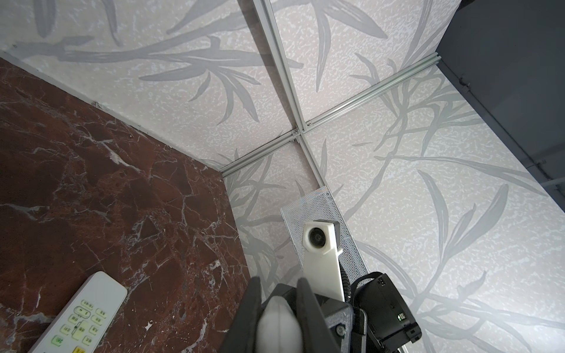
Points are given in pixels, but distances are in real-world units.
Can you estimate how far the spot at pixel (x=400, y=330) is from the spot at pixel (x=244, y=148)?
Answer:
70.8 centimeters
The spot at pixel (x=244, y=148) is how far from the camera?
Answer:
81.6 centimeters
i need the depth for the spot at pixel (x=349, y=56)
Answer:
60.7 centimeters
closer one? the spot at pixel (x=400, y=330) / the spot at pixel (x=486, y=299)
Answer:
The spot at pixel (x=400, y=330)
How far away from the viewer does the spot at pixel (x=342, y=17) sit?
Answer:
49.0 centimeters
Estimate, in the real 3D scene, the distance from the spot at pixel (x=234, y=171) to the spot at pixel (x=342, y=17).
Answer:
62.2 centimeters
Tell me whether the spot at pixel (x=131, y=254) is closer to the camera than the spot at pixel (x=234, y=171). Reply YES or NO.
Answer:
YES
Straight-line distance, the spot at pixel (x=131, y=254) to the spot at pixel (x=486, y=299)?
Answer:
89.6 centimeters
